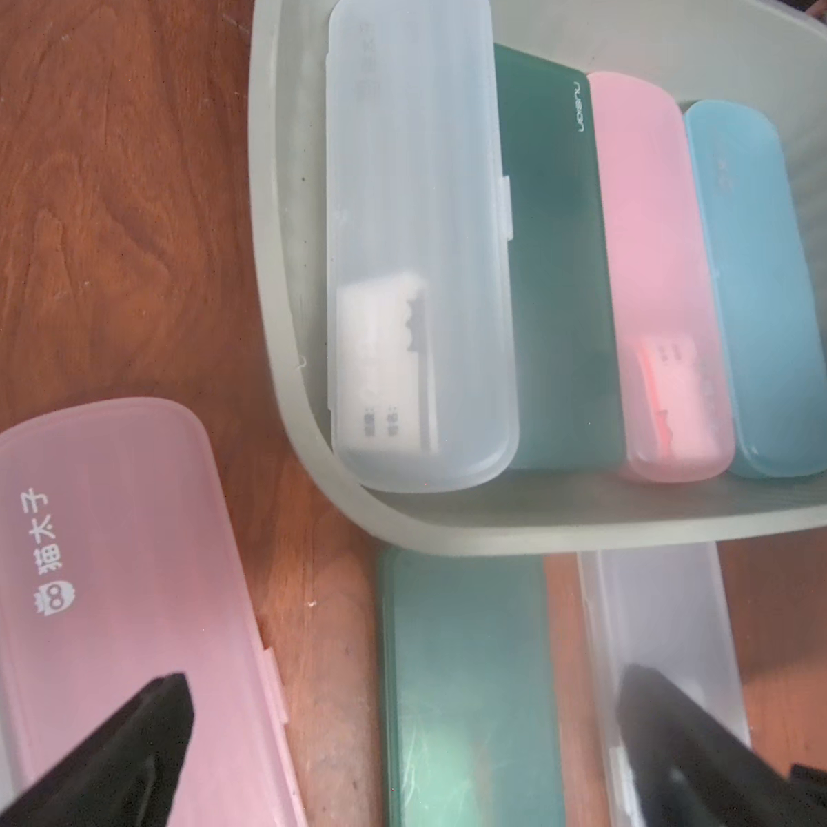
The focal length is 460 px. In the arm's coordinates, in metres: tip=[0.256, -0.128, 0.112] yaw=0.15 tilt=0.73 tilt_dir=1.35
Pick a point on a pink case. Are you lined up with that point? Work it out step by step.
Pink case: pixel (104, 549)
Going straight down, the gripper lands at: (333, 608)
Error right in the picture ≈ -0.080 m
Error up in the picture ≈ 0.024 m
Picture right, in the arm's axes = (cos(yaw), sin(yaw)) = (cos(0.15), sin(0.15)) = (0.989, 0.149)
Picture up, in the arm's axes = (-sin(yaw), cos(yaw)) = (-0.149, 0.989)
Move = error right * picture right + error up * picture up = -0.080 * (0.989, 0.149) + 0.024 * (-0.149, 0.989) = (-0.083, 0.012) m
Target = tip + move = (0.256, -0.128) + (-0.083, 0.012) = (0.173, -0.116) m
Distance to move = sqrt((-0.083)^2 + 0.012^2) = 0.084 m
Lined up (within 0.02 m)? 0.084 >= 0.02, so no
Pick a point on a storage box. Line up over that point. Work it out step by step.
Storage box: pixel (747, 53)
Going straight down, the gripper lands at: (333, 608)
Error right in the picture ≈ 0.223 m
Error up in the picture ≈ 0.284 m
Picture right, in the arm's axes = (cos(yaw), sin(yaw)) = (cos(0.15), sin(0.15)) = (0.989, 0.149)
Picture up, in the arm's axes = (-sin(yaw), cos(yaw)) = (-0.149, 0.989)
Move = error right * picture right + error up * picture up = 0.223 * (0.989, 0.149) + 0.284 * (-0.149, 0.989) = (0.178, 0.314) m
Target = tip + move = (0.256, -0.128) + (0.178, 0.314) = (0.434, 0.186) m
Distance to move = sqrt(0.178^2 + 0.314^2) = 0.361 m
Lined up before moving (within 0.02 m)? 0.361 >= 0.02, so no
